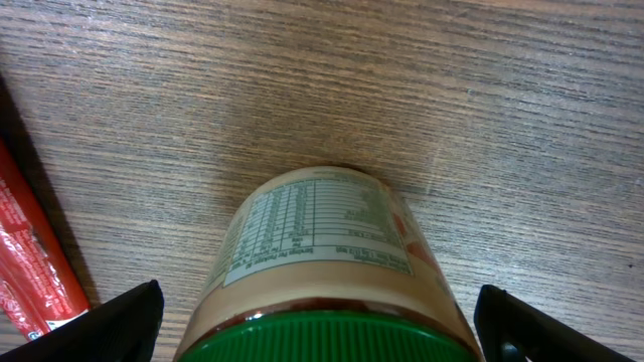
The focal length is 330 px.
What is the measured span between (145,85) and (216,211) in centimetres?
4.6

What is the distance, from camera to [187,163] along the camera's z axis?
10.8 cm

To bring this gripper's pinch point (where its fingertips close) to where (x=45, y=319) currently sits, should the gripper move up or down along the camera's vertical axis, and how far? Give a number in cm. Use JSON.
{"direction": "down", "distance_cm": 2.0}

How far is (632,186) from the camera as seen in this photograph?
0.111 m

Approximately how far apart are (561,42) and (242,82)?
0.302ft

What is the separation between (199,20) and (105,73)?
33 mm

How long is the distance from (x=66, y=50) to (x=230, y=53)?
1.85 inches

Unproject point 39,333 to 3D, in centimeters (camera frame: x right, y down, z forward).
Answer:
(-11.3, 6.2, 13.1)

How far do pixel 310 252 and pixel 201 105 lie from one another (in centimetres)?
5.9

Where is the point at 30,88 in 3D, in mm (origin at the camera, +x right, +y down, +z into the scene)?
(-87, -27, 97)

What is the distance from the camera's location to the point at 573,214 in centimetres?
11.6

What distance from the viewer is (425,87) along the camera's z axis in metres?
0.097

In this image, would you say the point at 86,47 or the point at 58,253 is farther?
the point at 58,253

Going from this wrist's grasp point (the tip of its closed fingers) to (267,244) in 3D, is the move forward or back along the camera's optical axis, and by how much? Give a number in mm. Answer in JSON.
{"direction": "back", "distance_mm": 19}

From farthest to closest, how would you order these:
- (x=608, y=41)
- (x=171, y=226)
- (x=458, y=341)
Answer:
(x=171, y=226) > (x=608, y=41) > (x=458, y=341)

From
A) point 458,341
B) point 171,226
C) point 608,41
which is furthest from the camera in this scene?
point 171,226

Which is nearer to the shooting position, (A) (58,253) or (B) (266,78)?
(B) (266,78)

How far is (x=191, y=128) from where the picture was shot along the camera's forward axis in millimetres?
102

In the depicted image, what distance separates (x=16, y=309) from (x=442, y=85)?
17.5 cm

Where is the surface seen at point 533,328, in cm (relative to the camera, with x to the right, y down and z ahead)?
(4.6, 3.2, 7.0)

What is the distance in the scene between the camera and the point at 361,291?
0.200 feet

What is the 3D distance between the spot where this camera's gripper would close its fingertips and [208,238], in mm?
50

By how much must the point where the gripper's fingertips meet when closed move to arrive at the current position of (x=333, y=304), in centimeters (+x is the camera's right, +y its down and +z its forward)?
(0.3, -1.3, -3.7)

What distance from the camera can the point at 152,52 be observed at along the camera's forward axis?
0.093 meters

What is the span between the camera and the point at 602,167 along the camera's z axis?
0.353 feet

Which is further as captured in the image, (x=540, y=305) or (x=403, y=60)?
(x=540, y=305)

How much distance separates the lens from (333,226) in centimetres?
7.8
